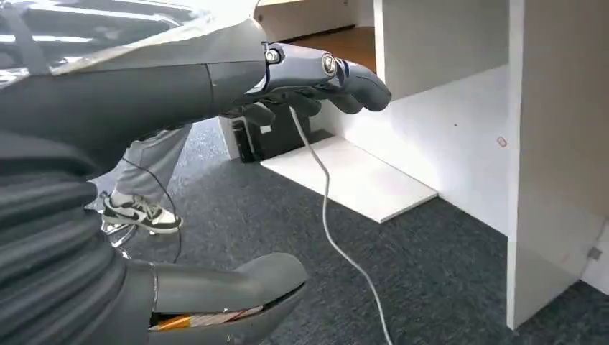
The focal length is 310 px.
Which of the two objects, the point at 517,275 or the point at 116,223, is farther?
the point at 116,223

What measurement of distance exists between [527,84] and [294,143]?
56.55 inches

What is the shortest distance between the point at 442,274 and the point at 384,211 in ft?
1.018

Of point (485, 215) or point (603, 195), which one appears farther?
point (485, 215)

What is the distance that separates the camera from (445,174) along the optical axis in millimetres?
1081

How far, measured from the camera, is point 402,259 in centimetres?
89.4

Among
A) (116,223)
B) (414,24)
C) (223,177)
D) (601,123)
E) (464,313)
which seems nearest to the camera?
(414,24)

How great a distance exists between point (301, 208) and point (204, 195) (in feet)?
1.542

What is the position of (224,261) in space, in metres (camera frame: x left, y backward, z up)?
(0.254, -1.000, -0.280)

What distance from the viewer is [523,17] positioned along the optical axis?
0.290 meters

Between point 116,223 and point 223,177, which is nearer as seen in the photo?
point 116,223

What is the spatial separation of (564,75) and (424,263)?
63.0 cm

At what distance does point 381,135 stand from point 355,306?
2.570 ft

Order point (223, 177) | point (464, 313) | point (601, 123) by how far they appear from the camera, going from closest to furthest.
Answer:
1. point (601, 123)
2. point (464, 313)
3. point (223, 177)

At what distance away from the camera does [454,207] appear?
3.520ft

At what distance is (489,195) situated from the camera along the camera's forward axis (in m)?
0.947

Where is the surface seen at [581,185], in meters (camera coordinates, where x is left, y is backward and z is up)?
(-0.471, -0.524, -0.020)

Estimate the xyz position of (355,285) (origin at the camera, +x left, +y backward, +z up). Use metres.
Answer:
(-0.138, -0.838, -0.300)

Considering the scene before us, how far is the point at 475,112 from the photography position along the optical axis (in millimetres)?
895

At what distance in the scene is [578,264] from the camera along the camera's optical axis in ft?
2.333

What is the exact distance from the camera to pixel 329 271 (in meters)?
0.895

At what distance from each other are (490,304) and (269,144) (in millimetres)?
1233

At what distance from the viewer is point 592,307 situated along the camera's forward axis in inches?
28.36
